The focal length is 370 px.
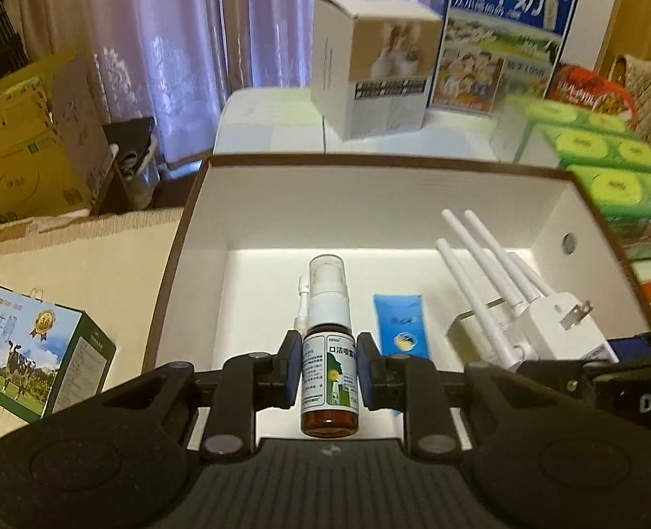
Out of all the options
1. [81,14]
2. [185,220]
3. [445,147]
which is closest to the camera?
[185,220]

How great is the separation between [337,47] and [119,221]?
643mm

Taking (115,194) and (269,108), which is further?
(115,194)

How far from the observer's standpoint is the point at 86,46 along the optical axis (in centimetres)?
105.7

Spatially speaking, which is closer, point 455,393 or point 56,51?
point 455,393

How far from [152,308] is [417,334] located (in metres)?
0.521

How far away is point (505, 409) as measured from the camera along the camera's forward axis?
0.068 metres

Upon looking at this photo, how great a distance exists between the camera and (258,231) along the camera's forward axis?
34.3 cm

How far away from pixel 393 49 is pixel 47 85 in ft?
2.564

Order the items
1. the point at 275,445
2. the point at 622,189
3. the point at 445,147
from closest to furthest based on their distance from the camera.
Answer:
the point at 275,445 → the point at 622,189 → the point at 445,147

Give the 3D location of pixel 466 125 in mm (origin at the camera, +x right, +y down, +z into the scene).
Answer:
(232, -228, 538)

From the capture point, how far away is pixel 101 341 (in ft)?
1.731

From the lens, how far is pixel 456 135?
51.9 centimetres

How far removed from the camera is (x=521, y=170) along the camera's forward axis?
290 mm

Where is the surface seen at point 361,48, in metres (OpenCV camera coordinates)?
(0.043, -0.258, 0.380)

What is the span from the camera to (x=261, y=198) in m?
0.309

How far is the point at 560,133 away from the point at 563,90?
11.48 inches

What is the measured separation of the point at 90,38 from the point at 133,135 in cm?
48.7

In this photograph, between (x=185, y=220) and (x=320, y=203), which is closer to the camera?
(x=185, y=220)

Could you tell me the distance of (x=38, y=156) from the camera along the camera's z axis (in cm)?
68.7

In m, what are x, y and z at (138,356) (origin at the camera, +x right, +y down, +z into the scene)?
(-0.331, 0.164, 0.572)

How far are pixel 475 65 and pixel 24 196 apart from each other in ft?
3.691

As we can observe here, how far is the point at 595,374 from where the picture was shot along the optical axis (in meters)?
0.113
